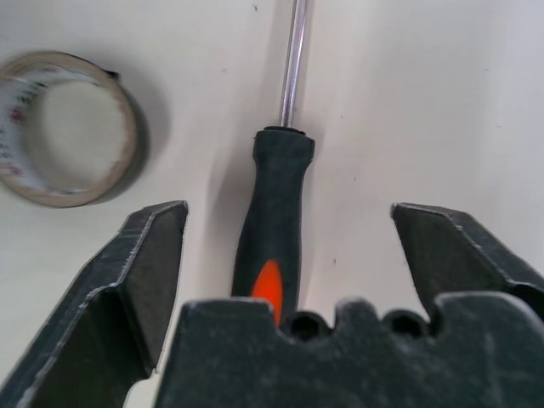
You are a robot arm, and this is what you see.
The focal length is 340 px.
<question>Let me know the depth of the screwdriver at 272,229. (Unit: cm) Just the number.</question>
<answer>12</answer>
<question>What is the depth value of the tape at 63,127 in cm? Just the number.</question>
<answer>13</answer>
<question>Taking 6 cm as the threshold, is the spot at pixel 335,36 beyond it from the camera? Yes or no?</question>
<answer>yes</answer>
